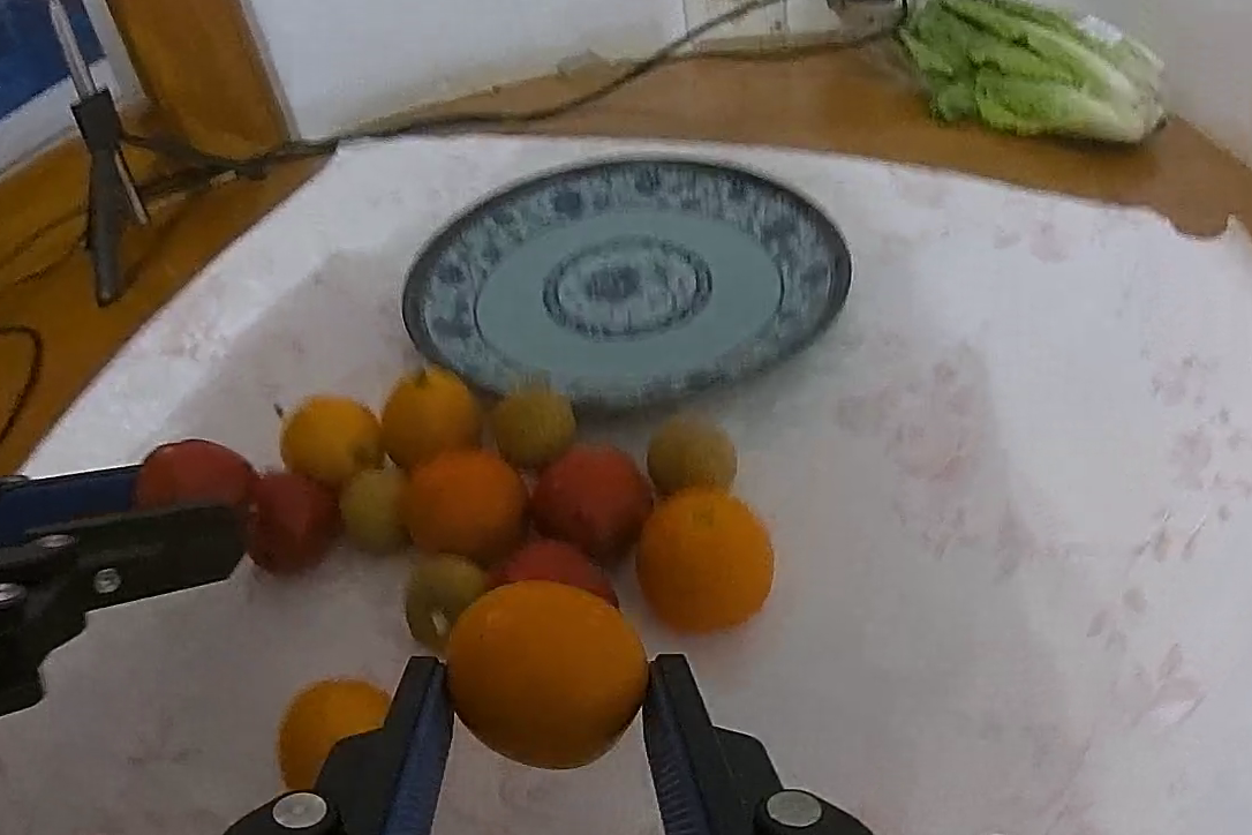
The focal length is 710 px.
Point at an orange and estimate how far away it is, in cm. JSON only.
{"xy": [547, 675], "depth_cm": 10.6}
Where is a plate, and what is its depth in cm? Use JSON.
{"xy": [802, 261], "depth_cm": 25.7}
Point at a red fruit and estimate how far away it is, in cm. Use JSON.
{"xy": [193, 472], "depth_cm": 15.3}
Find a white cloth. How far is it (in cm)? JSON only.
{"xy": [1070, 585], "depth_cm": 16.3}
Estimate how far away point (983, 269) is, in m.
0.254
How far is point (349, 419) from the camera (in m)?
0.215
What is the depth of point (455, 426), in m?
0.208
